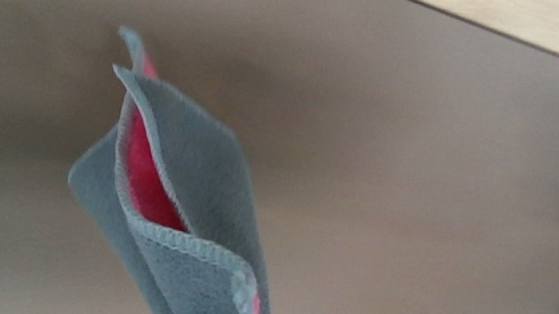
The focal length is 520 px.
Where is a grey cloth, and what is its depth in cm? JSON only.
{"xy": [200, 277], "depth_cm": 16.3}
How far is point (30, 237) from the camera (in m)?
0.413
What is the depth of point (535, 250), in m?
0.623
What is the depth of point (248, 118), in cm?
42.2
